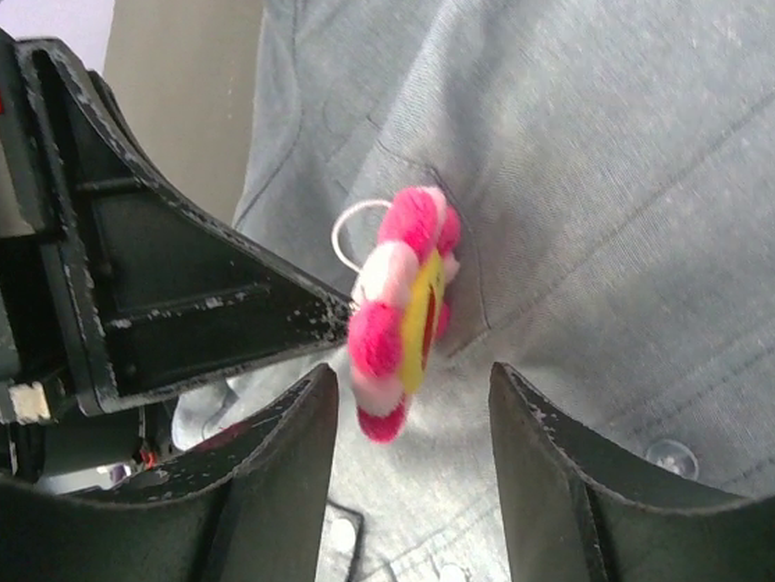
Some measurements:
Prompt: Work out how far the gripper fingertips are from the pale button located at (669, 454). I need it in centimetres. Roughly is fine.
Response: That's about 7 centimetres.

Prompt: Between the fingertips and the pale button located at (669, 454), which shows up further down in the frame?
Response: In the frame, the pale button located at (669, 454) appears further down.

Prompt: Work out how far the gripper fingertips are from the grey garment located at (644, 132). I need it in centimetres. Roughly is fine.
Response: That's about 8 centimetres.

